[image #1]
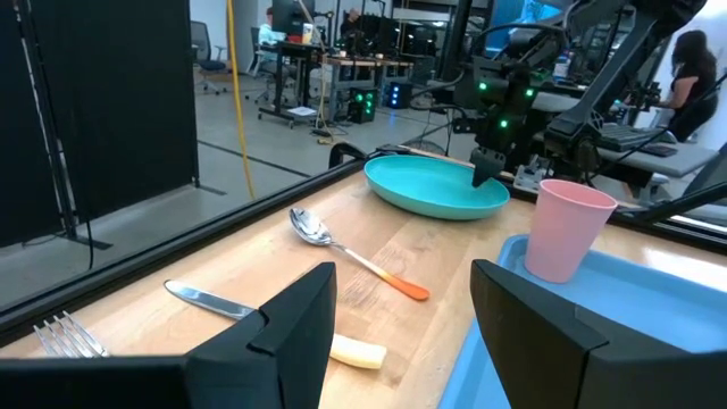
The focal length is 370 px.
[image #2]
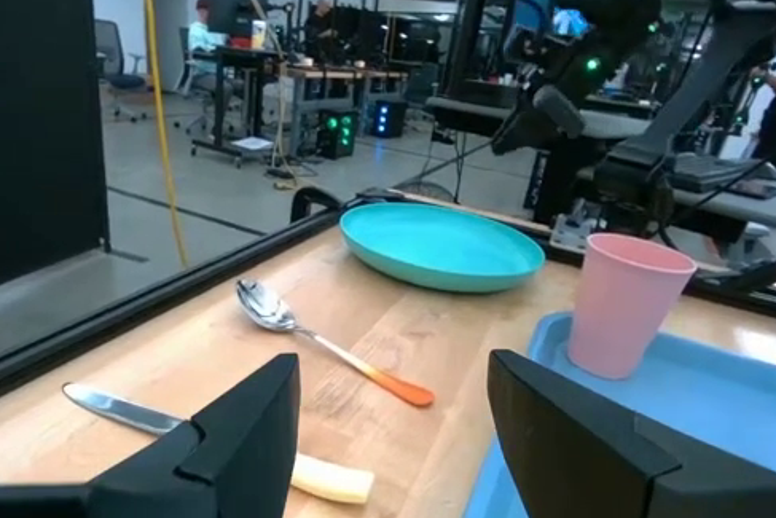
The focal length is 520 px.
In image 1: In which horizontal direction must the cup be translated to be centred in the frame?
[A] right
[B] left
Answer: B
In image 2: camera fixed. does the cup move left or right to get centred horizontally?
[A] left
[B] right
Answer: A
